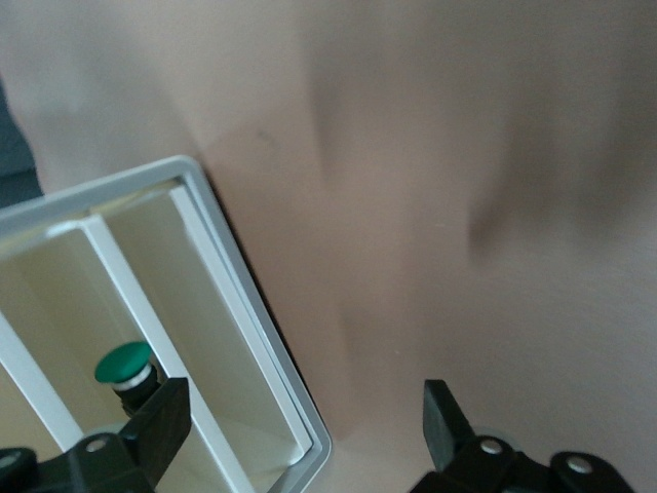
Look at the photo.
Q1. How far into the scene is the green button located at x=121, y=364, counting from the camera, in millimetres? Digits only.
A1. 275

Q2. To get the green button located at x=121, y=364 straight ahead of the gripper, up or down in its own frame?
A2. down

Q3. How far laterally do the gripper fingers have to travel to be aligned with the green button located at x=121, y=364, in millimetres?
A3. left by 136

